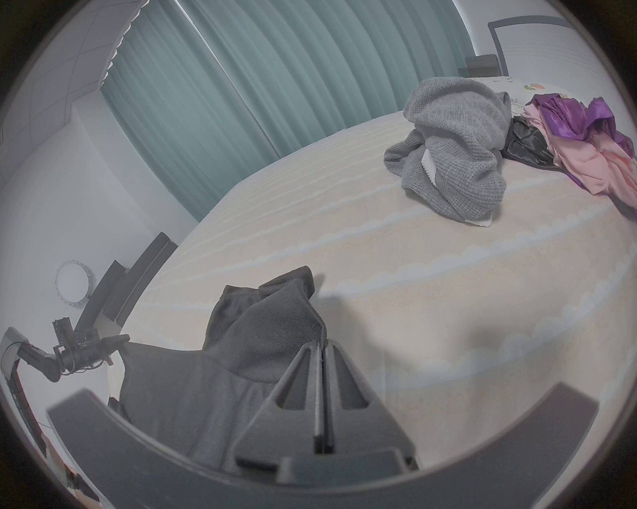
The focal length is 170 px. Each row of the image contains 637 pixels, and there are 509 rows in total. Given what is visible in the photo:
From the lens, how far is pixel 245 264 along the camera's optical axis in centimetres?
26.7

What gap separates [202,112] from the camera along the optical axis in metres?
1.078

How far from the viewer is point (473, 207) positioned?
0.363 ft

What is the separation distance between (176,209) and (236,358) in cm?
273.3

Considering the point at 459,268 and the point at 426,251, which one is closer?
the point at 459,268

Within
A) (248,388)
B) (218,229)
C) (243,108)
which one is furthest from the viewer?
(243,108)

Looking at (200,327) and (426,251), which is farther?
(200,327)

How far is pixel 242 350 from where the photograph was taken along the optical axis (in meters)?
0.120

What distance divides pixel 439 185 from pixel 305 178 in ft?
1.190

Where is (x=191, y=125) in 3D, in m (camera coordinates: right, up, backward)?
(-1.235, 1.259, -1.170)

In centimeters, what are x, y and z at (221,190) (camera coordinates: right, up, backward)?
(-110.0, 72.6, -172.3)

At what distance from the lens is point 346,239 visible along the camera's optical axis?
0.194 metres

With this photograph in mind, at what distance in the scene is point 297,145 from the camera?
1.216 meters

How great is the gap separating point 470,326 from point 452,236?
8.3 cm

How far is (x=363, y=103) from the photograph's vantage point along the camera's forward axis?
912 mm

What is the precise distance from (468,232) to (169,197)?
9.455 ft

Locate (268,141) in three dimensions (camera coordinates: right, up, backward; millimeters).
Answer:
(-415, 936, -1235)

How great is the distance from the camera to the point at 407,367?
0.292 ft

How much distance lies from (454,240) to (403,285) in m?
0.065

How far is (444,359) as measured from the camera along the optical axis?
0.265 ft

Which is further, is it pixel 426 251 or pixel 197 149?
pixel 197 149

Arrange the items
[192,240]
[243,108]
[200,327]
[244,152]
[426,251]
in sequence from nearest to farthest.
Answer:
[426,251] → [200,327] → [192,240] → [243,108] → [244,152]

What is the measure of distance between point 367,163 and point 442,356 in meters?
0.346
